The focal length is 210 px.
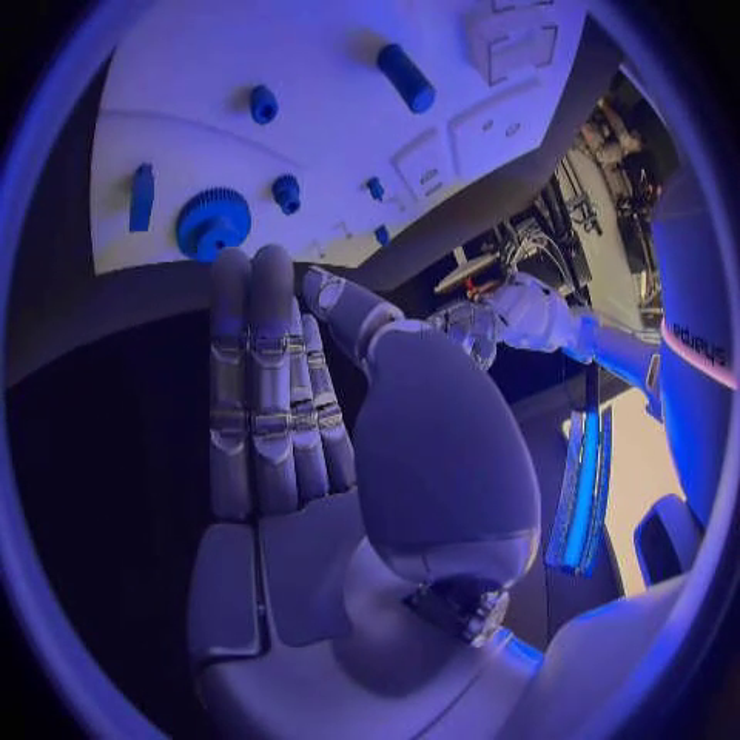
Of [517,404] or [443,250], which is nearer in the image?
[443,250]

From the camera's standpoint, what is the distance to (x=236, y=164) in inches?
3.88

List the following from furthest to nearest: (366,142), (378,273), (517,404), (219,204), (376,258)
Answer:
(517,404) → (378,273) → (376,258) → (366,142) → (219,204)

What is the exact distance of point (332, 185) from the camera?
6.73 inches

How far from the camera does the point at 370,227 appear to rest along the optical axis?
0.932ft

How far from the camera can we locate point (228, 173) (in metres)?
0.101

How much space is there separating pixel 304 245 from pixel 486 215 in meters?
0.488

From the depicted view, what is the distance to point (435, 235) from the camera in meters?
0.439

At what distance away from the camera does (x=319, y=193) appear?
173 mm

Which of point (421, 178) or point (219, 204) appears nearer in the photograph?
point (219, 204)

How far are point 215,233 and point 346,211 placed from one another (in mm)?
153

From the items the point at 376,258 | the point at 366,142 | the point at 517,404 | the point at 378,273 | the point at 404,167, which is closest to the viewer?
the point at 366,142

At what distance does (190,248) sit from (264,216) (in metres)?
0.071

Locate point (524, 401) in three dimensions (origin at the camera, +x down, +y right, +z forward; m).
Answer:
(0.319, 2.096, 2.265)

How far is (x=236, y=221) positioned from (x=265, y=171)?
0.038 m

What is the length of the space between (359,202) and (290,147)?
0.121 meters

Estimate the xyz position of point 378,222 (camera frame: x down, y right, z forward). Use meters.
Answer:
(-0.175, 0.021, 0.281)

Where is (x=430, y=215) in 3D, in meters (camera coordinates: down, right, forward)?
(-0.224, 0.119, 0.327)

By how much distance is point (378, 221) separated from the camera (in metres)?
0.276

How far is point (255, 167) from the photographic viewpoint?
4.33 inches

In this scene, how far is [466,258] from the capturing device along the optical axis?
148.3 cm

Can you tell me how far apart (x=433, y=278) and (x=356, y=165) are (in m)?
1.831

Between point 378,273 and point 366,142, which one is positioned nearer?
point 366,142
